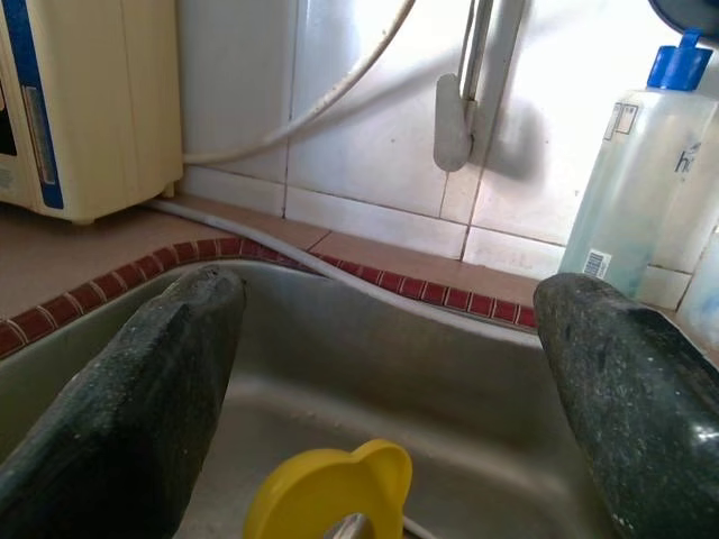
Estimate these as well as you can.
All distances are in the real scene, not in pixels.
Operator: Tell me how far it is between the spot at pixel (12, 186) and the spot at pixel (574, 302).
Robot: 409 millimeters
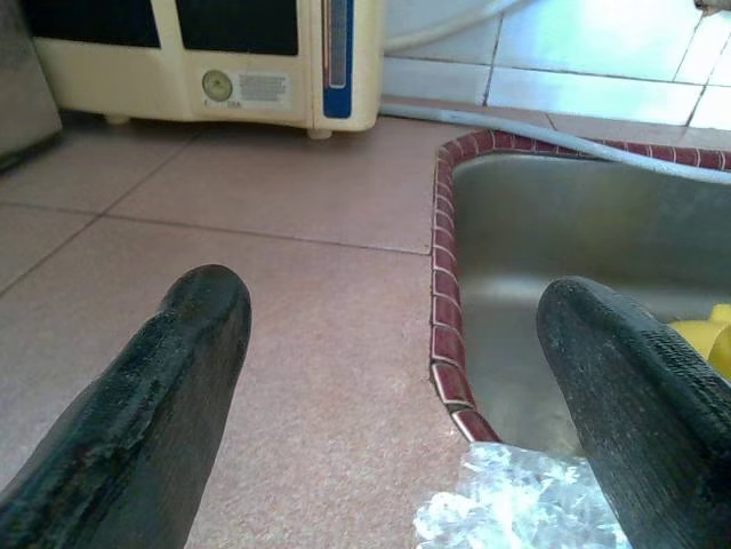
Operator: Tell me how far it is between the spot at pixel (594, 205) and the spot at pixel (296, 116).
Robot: 258 millimeters
